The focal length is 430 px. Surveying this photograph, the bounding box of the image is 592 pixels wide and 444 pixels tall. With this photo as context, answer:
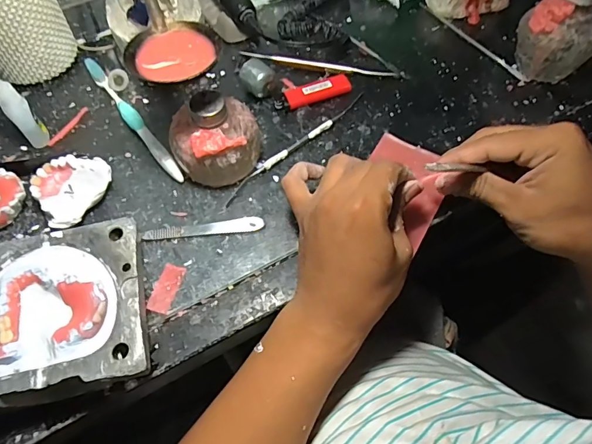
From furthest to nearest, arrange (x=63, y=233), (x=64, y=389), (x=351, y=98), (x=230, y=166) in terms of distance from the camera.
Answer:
(x=351, y=98)
(x=230, y=166)
(x=63, y=233)
(x=64, y=389)

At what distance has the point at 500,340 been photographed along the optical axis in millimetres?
878

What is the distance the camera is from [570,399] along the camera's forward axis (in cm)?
81.3

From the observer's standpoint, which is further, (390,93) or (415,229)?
(390,93)

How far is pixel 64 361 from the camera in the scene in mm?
274

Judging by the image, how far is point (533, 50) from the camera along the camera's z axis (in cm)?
42.2

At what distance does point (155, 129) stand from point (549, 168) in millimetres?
338

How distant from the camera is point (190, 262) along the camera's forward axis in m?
0.350

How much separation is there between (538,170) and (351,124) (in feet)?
0.586

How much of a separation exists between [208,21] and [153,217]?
0.254 metres

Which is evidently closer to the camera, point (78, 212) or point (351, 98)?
point (78, 212)

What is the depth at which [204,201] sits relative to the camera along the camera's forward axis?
37.9 cm

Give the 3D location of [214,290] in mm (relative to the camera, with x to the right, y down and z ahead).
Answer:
(-64, 55, 342)

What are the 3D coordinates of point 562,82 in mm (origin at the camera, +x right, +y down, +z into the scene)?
(275, -143, 444)

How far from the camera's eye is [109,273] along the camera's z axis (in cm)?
30.3

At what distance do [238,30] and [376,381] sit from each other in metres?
0.380

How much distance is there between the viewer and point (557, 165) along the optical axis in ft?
0.938

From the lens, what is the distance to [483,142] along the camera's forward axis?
0.312 metres

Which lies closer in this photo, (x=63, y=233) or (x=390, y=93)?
(x=63, y=233)

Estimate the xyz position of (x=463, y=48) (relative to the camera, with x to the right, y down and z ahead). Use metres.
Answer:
(0.183, -0.190, 0.472)

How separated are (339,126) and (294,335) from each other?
0.217 metres

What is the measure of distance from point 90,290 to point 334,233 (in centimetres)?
17.0

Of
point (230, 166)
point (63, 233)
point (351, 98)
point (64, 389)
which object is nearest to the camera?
point (64, 389)
